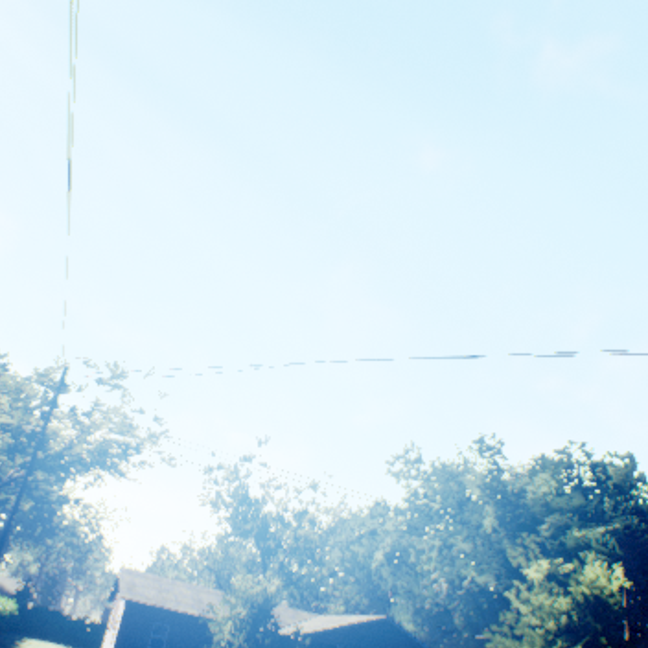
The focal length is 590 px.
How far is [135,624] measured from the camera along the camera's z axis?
34073mm

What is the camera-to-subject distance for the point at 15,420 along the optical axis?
22.5 m

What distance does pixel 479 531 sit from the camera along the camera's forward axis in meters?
81.3

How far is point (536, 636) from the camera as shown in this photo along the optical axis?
1282 centimetres

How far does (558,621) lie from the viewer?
1322 cm

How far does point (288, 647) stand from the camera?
2004 centimetres

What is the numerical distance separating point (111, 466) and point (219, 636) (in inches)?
473

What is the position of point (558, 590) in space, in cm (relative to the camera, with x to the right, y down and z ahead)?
(510, 600, 1350)

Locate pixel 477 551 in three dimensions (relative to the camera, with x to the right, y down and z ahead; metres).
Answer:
(19.40, 30.06, 78.02)

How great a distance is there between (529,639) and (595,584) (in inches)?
79.1

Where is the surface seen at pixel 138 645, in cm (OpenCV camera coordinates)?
(-1158, 2006, 3367)

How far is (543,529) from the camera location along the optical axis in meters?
77.2

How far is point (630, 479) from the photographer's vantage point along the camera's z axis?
84420 mm

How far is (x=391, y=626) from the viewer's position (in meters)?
35.6
